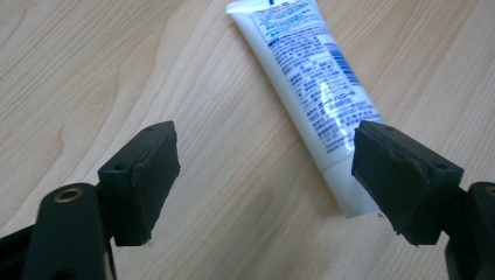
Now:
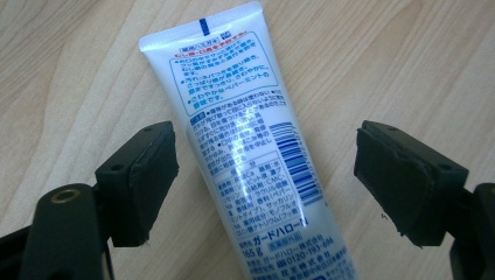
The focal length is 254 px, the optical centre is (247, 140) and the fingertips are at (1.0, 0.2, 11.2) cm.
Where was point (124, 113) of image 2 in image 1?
[211, 55]
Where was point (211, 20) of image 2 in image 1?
out of view
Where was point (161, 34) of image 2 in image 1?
[242, 2]
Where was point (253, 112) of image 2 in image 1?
[312, 36]
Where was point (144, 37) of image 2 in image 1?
[230, 4]
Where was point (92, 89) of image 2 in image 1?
[190, 40]
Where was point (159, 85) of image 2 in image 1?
[237, 37]
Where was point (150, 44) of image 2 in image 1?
[233, 9]
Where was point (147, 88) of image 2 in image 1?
[228, 40]
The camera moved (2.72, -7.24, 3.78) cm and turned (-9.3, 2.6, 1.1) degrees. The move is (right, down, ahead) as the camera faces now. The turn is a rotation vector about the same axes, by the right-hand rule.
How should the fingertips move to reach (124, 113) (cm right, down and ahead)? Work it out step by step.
Same point in image 1: (211, 55)
Lens distortion: small
With the camera's turn undone = (211, 55) rotated by (9.3, -2.6, -1.1) degrees = (194, 6)
Shift in y = 6 − 113 = -107 px
Pixels from centre = 6 − 140 = -134 px
Depth = (focal length × move down − pixels from centre × move ahead) / shift = (254 × (-7.24) − (-134) × 3.78) / (-107) = (-1838.96 − (-506.52)) / (-107) = -1332.44 / (-107) = 12.5 cm
Right of the camera = (x − centre x) × depth / focal length = (124 − 247) × 12.5 / 254 = -6.1 cm
Down from the camera = (y − centre y) × depth / focal length = (113 − 140) × 12.5 / 254 = -1.3 cm
Offset = (right, down, depth) − fingertips = (-6.1, -1.3, 12.5) − (1.0, 0.2, 11.2) = (-7.1, -1.5, 1.3) cm
Between the fingers? no
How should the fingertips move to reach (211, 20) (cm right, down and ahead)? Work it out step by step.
Same point in image 1: out of view, so can't triangulate
Depth by eye ≈ 11.7 cm
Right of the camera = (x − centre x) × depth / focal length = (211 − 247) × 11.7 / 254 = -1.7 cm
Down from the camera = (y − centre y) × depth / focal length = (20 − 140) × 11.7 / 254 = -5.5 cm
Offset = (right, down, depth) − fingertips = (-1.7, -5.5, 11.7) − (1.0, 0.2, 11.2) = (-2.7, -5.7, 0.5) cm
Between the fingers? no
